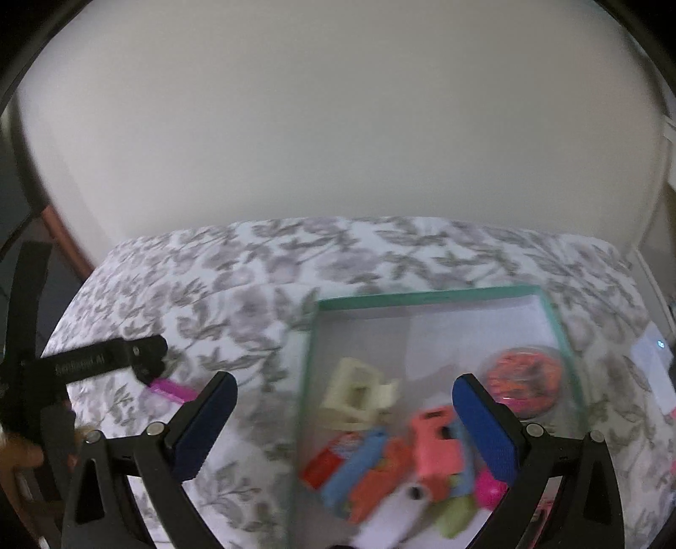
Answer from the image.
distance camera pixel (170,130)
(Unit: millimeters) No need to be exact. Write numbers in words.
three hundred forty millimetres

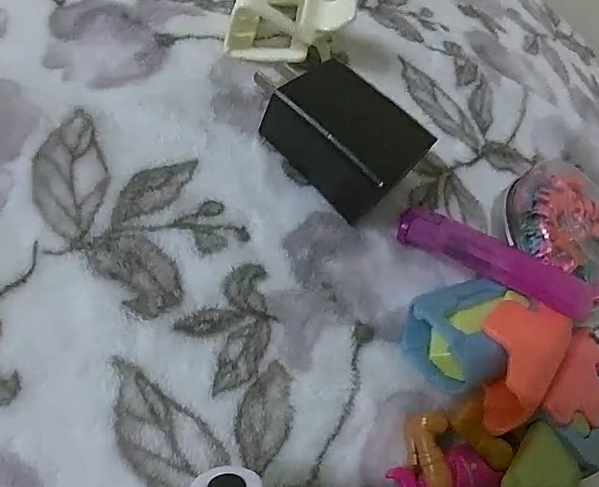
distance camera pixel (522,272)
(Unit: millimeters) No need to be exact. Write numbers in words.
one hundred seventy-nine millimetres

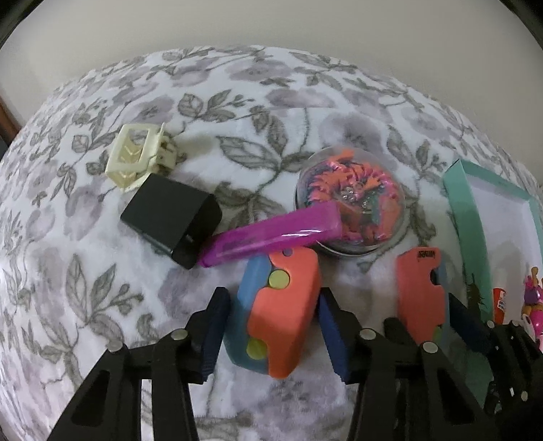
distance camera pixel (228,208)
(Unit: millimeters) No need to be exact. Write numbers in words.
one hundred forty-five millimetres

